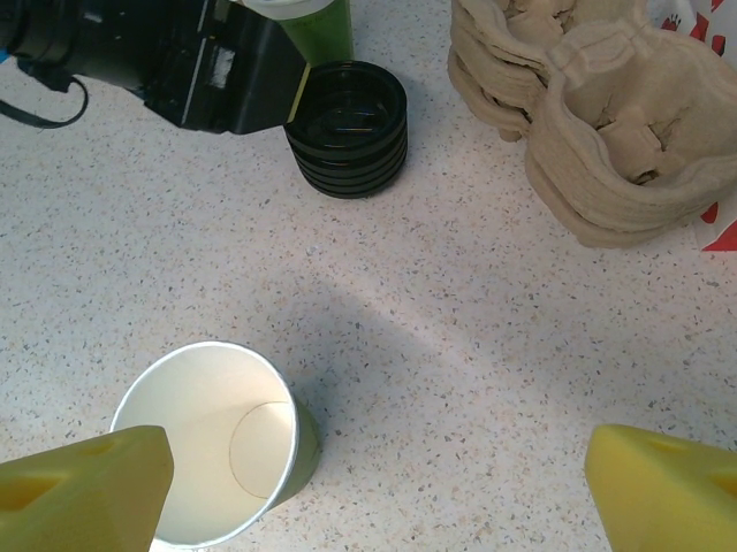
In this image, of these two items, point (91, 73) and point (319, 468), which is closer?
point (91, 73)

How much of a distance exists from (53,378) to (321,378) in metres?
0.21

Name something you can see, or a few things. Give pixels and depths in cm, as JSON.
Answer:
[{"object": "lone cup", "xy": [213, 443], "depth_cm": 27.9}]

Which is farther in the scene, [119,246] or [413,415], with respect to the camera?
[119,246]

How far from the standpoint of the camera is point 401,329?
1.046ft

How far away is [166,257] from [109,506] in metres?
0.32

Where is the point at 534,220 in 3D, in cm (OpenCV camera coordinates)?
(12.4, -4.5, 33.8)

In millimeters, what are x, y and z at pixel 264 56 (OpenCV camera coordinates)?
(-53, -111, 222)

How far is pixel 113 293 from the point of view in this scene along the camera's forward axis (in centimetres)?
36.2

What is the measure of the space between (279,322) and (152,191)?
180mm

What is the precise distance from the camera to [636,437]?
3.19 inches

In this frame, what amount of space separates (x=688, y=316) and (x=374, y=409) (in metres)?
0.22

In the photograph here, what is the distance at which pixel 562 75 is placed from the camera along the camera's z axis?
0.26 meters

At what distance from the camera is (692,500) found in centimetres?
6.4

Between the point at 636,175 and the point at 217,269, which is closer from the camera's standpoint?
the point at 636,175

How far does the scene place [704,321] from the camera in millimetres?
294

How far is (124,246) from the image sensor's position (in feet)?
1.24

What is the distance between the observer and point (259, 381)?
261mm
